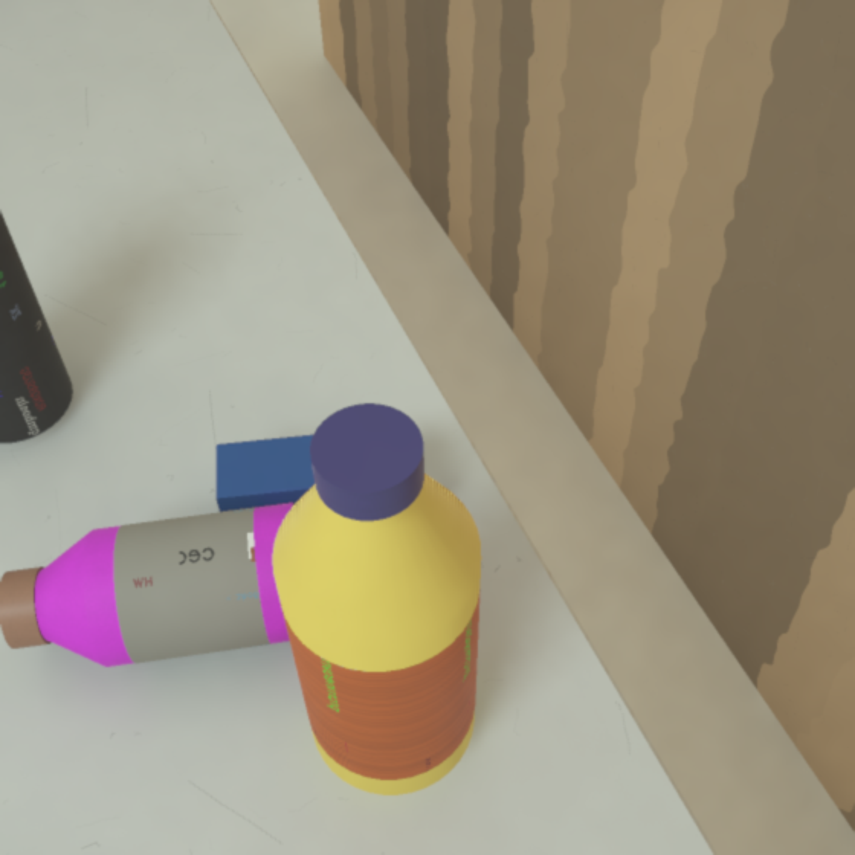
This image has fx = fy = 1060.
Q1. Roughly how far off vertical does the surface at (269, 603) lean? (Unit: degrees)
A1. 34

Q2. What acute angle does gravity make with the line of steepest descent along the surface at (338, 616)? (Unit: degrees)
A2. 29

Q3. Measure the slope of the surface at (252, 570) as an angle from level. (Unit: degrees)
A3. 27

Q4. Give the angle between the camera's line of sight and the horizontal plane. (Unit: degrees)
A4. 51

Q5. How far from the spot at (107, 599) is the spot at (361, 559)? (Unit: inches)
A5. 6

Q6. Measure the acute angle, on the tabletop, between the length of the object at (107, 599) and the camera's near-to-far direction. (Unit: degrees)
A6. 83

